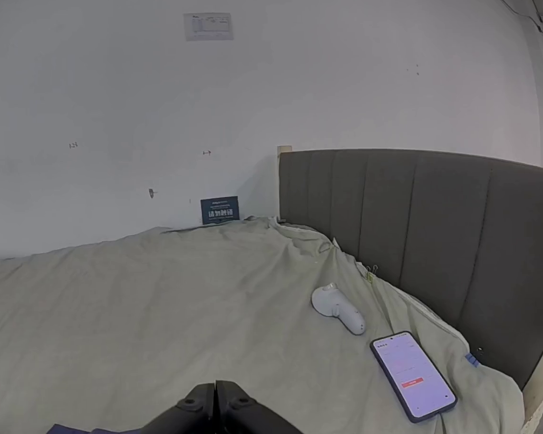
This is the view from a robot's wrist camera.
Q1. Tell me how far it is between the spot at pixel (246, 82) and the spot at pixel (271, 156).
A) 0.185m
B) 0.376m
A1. B

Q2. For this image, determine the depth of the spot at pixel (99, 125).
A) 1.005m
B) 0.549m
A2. A

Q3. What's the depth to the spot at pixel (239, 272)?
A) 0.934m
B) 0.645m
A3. B

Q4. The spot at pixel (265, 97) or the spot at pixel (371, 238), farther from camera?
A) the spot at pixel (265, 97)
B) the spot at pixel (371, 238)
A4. A

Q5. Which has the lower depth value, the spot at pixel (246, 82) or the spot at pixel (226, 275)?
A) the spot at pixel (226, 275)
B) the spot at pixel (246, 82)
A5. A

